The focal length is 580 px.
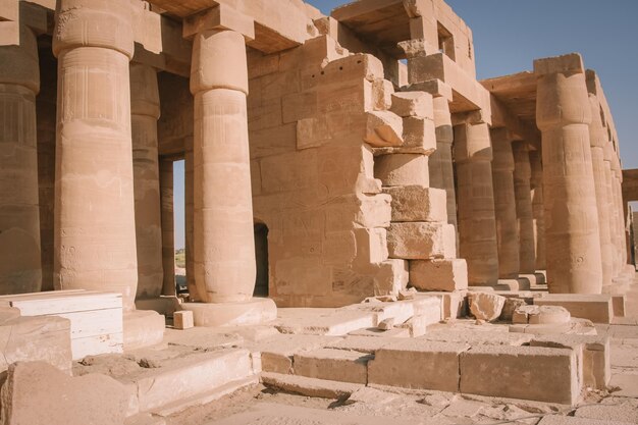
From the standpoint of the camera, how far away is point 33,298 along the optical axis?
530cm

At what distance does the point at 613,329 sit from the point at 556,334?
4.82m

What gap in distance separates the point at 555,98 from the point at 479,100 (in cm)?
241

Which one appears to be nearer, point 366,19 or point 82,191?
point 82,191

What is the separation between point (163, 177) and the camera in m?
17.5

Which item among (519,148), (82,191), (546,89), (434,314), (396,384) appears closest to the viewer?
(396,384)

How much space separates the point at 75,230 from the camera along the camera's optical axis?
684 centimetres

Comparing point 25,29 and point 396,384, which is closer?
point 396,384

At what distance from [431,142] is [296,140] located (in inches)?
114

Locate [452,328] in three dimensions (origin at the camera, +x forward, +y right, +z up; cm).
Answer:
(955, 220, -192)

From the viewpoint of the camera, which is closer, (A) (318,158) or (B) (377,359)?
(B) (377,359)

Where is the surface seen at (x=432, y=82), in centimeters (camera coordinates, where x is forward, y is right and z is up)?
(1383, 273, 313)

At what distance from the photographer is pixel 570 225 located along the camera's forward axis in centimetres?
1429

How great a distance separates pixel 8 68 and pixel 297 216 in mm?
5538

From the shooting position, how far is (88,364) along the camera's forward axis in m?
5.19

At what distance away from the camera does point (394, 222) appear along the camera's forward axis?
1189cm

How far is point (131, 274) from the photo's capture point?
23.7 ft

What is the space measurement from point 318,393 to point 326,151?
642cm

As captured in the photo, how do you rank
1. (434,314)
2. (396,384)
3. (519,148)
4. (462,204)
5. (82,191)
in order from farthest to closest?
(519,148), (462,204), (434,314), (82,191), (396,384)

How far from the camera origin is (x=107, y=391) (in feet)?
12.9

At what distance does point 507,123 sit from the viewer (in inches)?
746

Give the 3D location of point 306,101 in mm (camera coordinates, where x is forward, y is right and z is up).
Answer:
(11438, -253, 2204)

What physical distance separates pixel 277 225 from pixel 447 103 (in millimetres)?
6009
